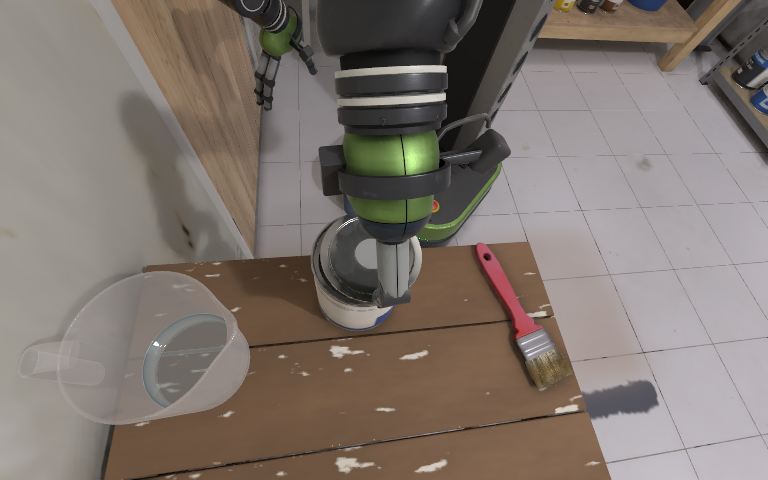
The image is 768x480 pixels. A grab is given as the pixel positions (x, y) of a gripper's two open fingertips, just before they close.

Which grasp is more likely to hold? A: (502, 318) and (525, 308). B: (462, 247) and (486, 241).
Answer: A

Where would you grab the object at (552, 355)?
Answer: [[499, 313], [523, 303]]

